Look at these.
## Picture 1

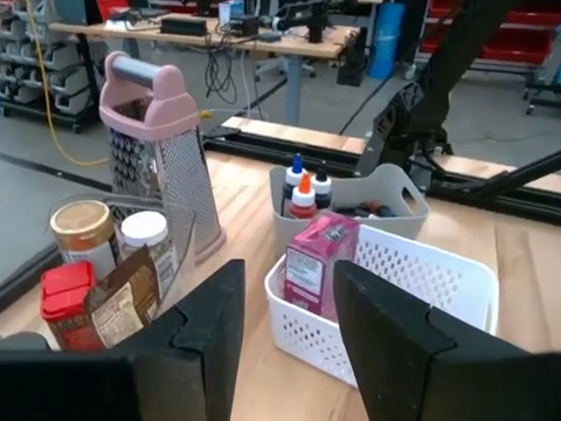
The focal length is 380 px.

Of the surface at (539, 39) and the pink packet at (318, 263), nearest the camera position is the pink packet at (318, 263).
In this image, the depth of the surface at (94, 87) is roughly 2.84 m.
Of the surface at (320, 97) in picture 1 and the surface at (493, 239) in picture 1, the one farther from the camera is the surface at (320, 97) in picture 1.
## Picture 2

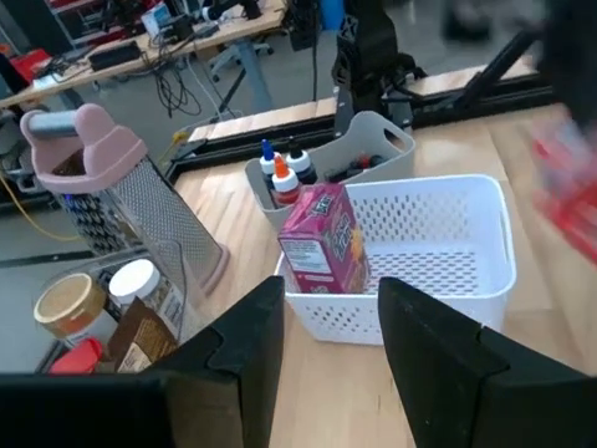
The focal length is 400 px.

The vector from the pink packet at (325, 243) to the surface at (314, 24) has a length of 2.01 m.
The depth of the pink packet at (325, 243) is 0.33 m.
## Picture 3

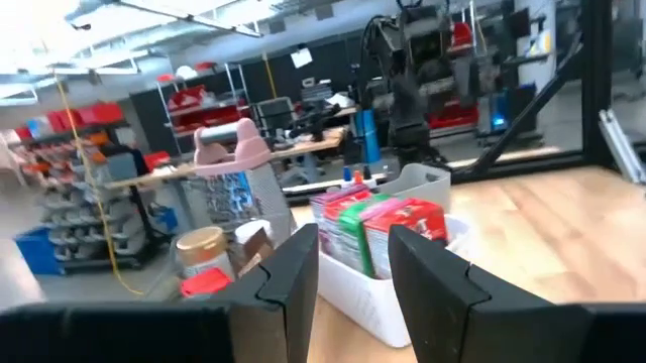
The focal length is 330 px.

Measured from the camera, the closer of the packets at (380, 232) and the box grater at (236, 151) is the packets.
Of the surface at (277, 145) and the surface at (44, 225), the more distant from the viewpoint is the surface at (44, 225).
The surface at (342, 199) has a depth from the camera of 0.41 m.
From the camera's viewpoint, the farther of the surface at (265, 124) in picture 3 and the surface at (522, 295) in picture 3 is the surface at (265, 124) in picture 3.
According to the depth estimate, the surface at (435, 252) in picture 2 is 0.44 m from the camera.
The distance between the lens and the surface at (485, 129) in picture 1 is 3.09 m.
